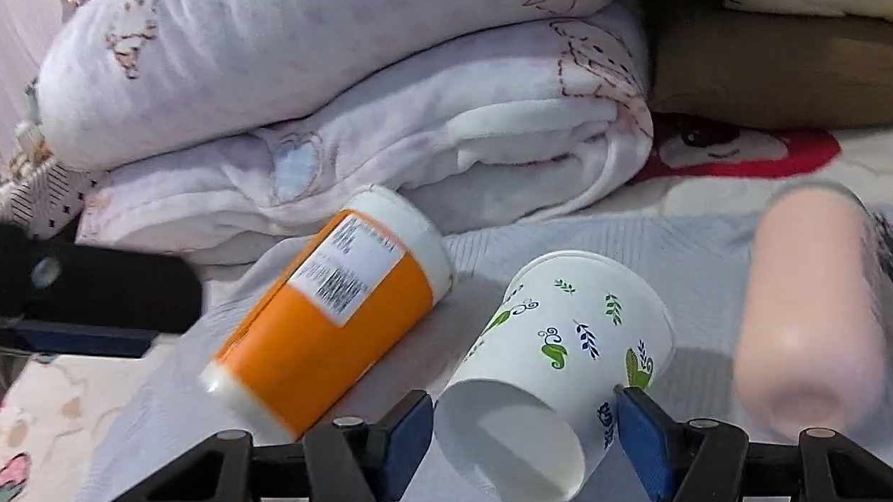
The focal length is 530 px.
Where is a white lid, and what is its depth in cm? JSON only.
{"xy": [378, 202], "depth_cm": 27.4}
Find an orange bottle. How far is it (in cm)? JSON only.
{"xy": [378, 267], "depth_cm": 25.8}
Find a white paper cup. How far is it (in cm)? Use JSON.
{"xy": [525, 415], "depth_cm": 13.3}
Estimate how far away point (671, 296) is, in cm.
27.7
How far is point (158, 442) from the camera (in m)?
0.277
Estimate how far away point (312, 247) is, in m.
0.264
